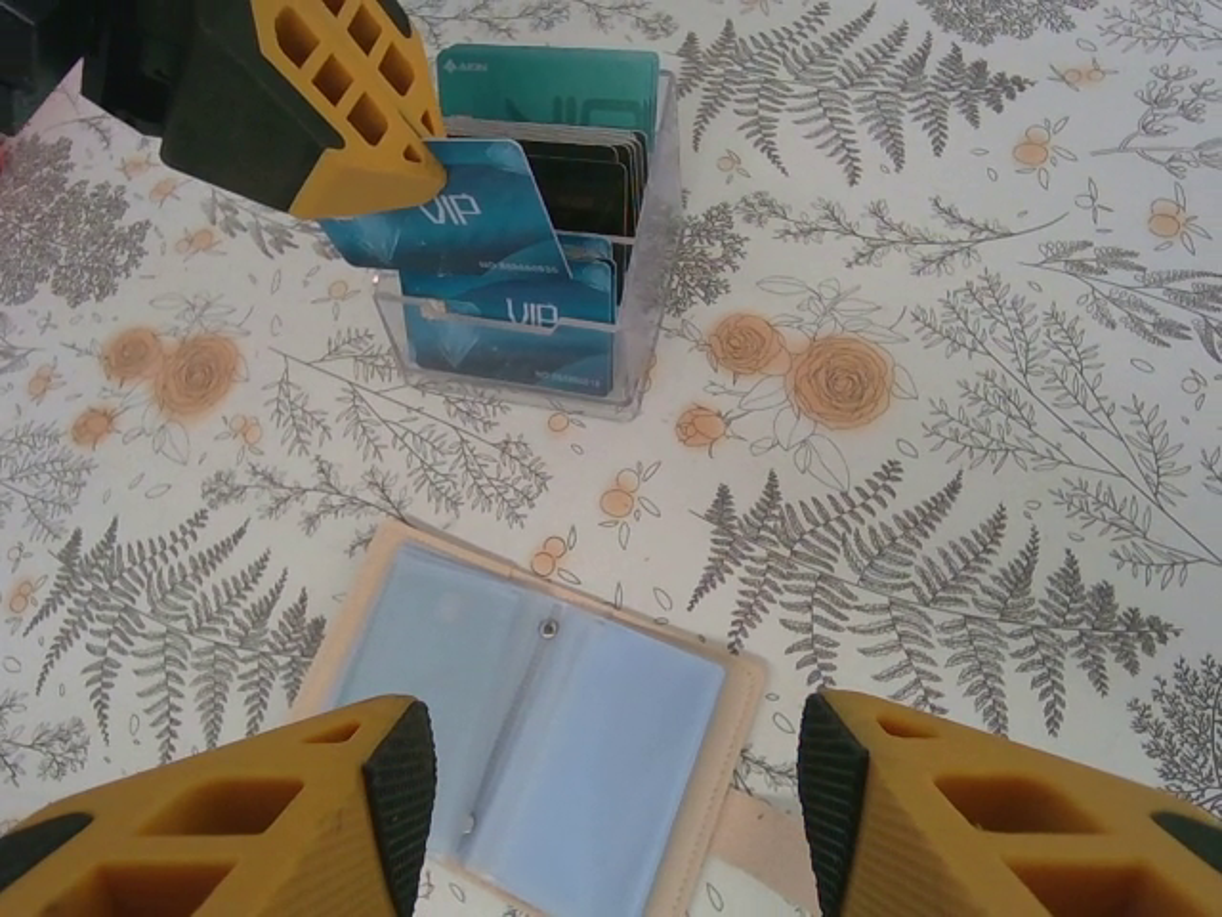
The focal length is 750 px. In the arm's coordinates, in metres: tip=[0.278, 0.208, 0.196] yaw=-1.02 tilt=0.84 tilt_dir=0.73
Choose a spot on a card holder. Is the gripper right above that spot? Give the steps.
Card holder: at (545, 734)
Spot straight below the gripper: (718, 739)
Offset right in the image ~ -0.061 m
Offset up in the image ~ 0.002 m
Image right, in the arm's axes = (cos(yaw), sin(yaw)) = (cos(-1.02), sin(-1.02)) = (0.523, -0.852)
Image up, in the arm's axes = (-sin(yaw), cos(yaw)) = (0.852, 0.523)
Move = offset right * image right + offset up * image up = -0.061 * (0.523, -0.852) + 0.002 * (0.852, 0.523) = (-0.030, 0.053) m
New position = tip + move = (0.278, 0.208) + (-0.030, 0.053) = (0.248, 0.261) m
Distance to move = sqrt((-0.030)**2 + 0.053**2) = 0.061 m
Lined up (within 0.02 m)? 0.061 >= 0.02, so no
